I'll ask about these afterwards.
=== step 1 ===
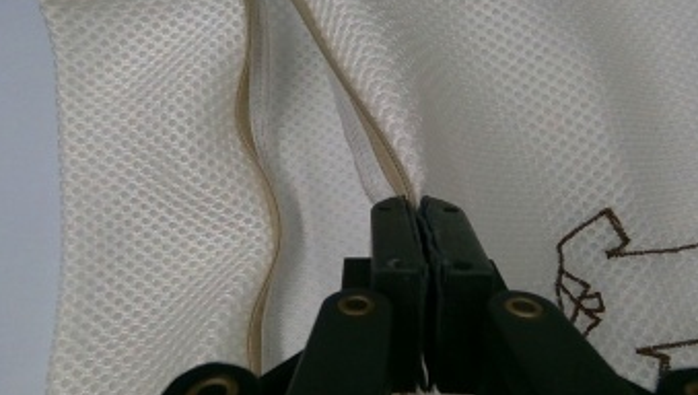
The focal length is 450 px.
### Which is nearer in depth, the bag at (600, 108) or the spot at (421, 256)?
Closer: the spot at (421, 256)

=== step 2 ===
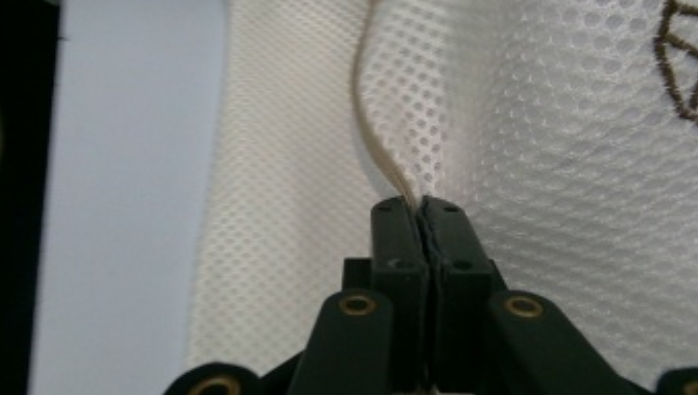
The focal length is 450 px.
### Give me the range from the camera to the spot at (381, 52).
Close to 14.7 cm.

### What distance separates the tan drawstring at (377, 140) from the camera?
The depth is 14.1 cm.

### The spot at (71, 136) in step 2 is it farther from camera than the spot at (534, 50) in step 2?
yep

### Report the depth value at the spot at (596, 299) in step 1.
It's roughly 15.7 cm from the lens.

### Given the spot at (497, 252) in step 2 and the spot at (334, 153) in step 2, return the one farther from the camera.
It's the spot at (334, 153) in step 2.

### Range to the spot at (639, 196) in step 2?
Approximately 11.3 cm.

